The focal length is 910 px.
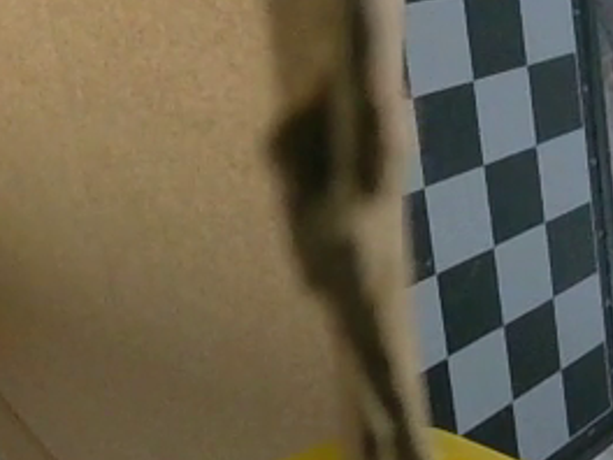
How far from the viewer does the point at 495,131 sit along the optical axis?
41.7 centimetres

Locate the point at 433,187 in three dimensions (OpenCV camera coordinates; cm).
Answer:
(5.6, -1.9, 39.5)

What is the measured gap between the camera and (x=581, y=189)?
464 millimetres

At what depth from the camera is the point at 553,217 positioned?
17.79 inches

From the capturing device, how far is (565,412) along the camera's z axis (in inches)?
18.67

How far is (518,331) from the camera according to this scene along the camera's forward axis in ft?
1.456

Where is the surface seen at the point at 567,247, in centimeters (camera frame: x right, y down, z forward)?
(13.4, 0.9, 46.1)

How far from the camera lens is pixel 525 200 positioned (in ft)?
1.430

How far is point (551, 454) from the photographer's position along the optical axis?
0.471 m

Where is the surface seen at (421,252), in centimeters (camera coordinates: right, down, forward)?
(5.0, 0.9, 39.3)

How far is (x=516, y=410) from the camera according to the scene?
1.472ft

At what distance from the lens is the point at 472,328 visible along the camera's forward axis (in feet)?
1.383
